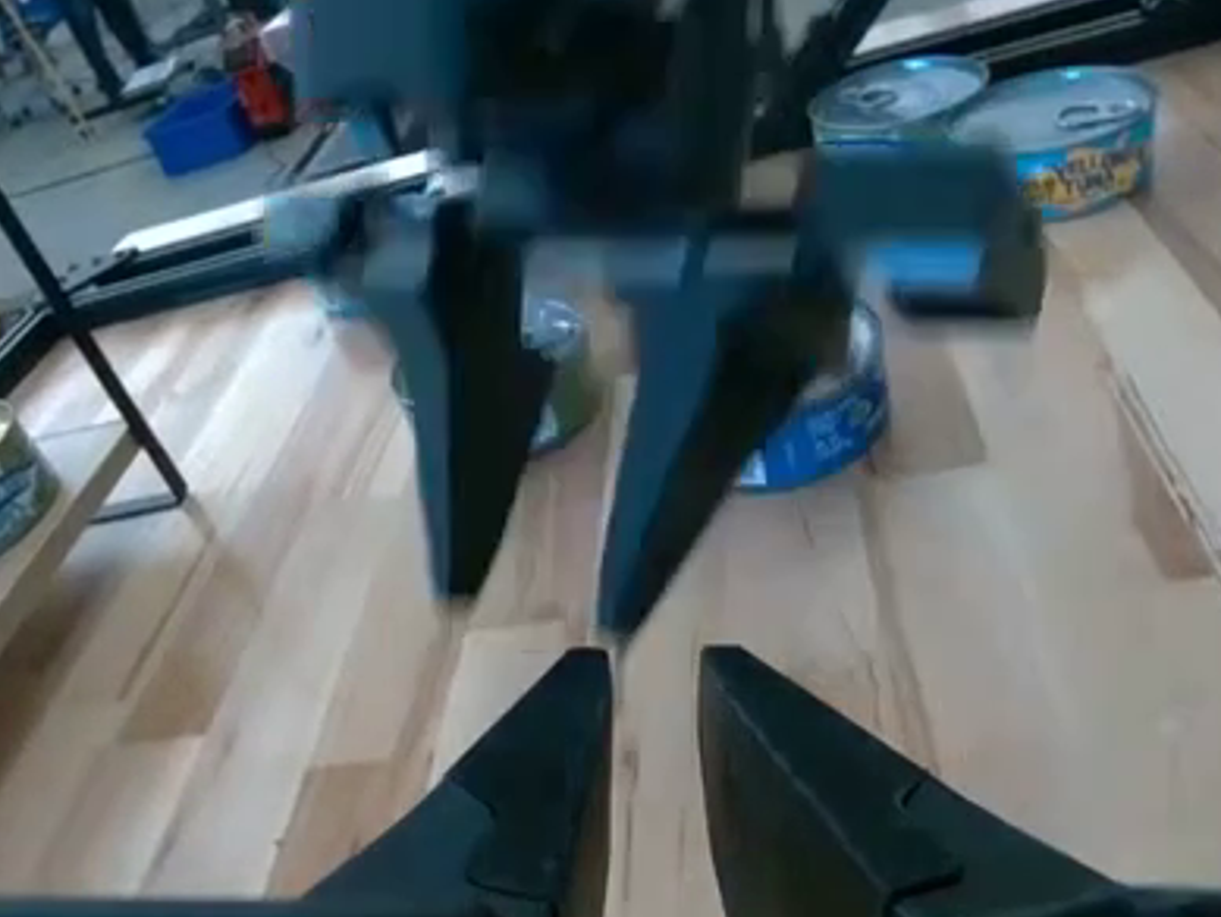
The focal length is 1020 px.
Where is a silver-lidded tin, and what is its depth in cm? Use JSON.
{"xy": [889, 105], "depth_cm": 50.5}
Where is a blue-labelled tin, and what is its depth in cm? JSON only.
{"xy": [833, 428], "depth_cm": 33.6}
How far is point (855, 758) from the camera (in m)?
0.078
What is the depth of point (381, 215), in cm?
23.5
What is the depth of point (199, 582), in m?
0.412
